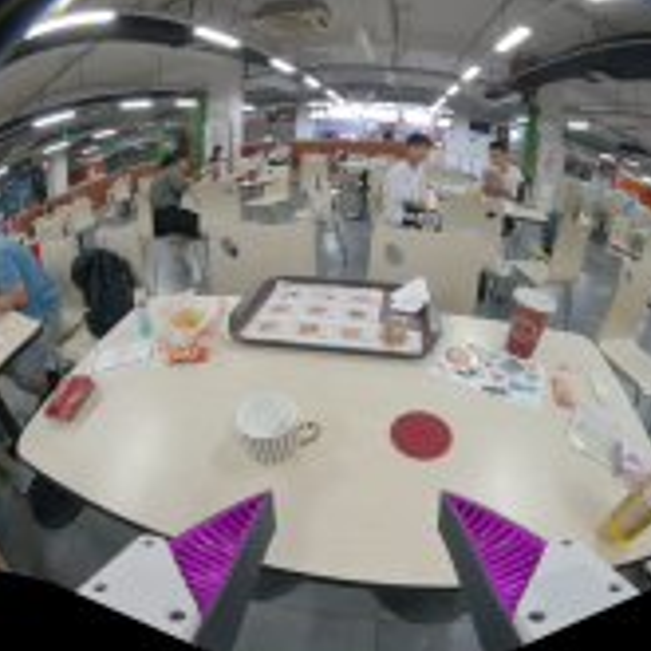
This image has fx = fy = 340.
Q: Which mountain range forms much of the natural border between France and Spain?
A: The Pyrenees form much of the natural border between France and Spain.
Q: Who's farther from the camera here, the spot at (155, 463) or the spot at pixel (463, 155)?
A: the spot at pixel (463, 155)
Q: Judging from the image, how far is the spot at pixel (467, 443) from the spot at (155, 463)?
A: 452 mm
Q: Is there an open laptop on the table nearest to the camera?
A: No, there is not.
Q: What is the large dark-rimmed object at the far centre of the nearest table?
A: A serving tray
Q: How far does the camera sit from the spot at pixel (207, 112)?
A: 5663 mm
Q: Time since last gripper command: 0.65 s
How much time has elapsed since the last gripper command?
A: 0.65 s
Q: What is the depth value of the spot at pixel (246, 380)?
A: 576 mm
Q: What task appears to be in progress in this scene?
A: The gripper appears to be about to move the striped mug onto the round red coaster.
